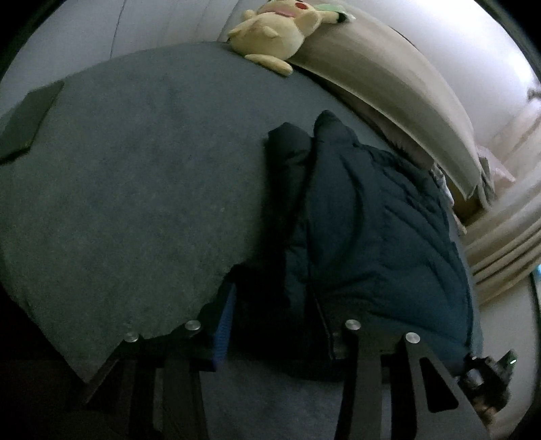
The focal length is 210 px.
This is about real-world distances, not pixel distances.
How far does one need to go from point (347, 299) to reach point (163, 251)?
113 millimetres

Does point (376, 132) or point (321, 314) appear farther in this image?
point (376, 132)

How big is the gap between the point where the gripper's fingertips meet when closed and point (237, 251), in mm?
30

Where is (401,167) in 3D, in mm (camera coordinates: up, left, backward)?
(89, -183, -239)

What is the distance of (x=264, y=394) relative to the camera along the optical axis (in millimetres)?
95

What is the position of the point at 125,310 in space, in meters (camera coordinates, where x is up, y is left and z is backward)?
(-0.042, 0.076, -0.084)

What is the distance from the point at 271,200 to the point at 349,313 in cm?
11.5

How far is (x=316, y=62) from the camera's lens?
1.603ft

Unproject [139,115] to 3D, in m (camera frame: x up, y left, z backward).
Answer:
(0.110, 0.125, -0.146)

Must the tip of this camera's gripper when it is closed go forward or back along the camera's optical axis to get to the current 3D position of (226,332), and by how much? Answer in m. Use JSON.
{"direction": "back", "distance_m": 0.050}

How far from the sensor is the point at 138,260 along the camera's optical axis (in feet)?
0.327

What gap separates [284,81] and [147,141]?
0.381 meters

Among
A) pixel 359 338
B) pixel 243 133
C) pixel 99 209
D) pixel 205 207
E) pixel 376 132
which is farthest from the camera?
pixel 376 132

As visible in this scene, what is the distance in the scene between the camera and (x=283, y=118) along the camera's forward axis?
0.871 feet

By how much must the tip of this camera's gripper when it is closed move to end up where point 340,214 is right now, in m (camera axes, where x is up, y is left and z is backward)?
(0.046, -0.047, -0.004)

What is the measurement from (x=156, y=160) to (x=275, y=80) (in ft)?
1.159

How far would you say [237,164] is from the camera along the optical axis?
17.4 cm

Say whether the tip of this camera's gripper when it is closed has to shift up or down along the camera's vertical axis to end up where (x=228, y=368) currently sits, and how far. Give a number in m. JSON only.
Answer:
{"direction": "down", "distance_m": 0.042}

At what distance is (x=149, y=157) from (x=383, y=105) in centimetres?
71.4

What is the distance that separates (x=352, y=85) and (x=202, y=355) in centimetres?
74.6

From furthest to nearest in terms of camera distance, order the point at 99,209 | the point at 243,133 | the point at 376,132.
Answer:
the point at 376,132 → the point at 243,133 → the point at 99,209

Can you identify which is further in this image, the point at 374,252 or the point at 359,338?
the point at 374,252

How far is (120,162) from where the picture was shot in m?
0.118

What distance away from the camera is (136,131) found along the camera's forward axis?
137 mm

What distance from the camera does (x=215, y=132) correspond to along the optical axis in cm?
18.3

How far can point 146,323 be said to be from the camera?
0.285 feet

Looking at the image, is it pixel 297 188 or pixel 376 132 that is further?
pixel 376 132
